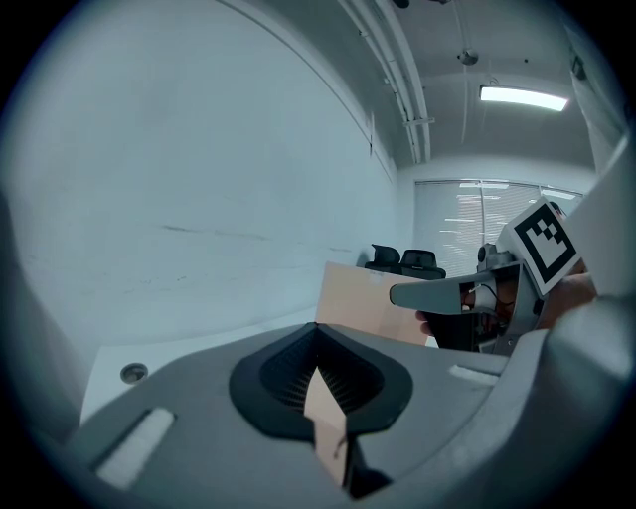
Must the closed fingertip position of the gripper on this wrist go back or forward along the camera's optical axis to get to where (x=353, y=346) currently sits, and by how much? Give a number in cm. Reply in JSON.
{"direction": "back", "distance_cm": 3.8}

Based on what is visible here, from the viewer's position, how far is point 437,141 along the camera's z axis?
180.0cm

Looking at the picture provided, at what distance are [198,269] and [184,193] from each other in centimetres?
21.0

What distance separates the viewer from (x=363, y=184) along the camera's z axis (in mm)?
1140

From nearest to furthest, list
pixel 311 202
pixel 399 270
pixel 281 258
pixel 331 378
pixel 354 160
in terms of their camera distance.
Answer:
1. pixel 331 378
2. pixel 281 258
3. pixel 311 202
4. pixel 354 160
5. pixel 399 270

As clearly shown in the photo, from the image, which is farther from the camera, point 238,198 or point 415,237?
point 415,237

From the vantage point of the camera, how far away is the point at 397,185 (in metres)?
2.289

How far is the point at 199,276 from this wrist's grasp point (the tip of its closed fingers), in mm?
415

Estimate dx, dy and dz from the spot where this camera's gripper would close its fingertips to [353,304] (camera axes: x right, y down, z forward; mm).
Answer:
(93, 97, 289)

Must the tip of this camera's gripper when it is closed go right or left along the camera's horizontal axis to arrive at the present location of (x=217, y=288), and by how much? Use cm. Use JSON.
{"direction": "left", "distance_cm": 30.7}

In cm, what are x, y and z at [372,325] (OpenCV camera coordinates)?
(14.3, 19.5, 35.4)

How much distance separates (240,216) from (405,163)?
290.6 centimetres

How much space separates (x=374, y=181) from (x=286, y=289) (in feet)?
4.313

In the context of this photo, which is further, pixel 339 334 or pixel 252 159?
pixel 252 159

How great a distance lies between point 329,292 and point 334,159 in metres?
0.767

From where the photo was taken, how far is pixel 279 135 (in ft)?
1.659

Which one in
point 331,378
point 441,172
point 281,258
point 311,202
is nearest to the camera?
point 331,378

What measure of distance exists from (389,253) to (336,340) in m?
1.245

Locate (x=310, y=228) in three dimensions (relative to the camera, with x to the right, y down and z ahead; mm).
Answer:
(-32, -108, 697)

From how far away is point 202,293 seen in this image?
35.8cm

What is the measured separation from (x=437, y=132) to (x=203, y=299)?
3.567 meters

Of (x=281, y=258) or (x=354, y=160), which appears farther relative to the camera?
(x=354, y=160)

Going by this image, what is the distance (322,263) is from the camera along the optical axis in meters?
0.792

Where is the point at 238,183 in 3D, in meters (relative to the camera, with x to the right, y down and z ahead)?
(-0.247, -0.214, 0.418)

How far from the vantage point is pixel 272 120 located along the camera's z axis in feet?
1.537

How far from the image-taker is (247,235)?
1.517ft

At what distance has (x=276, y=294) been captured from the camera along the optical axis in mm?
569
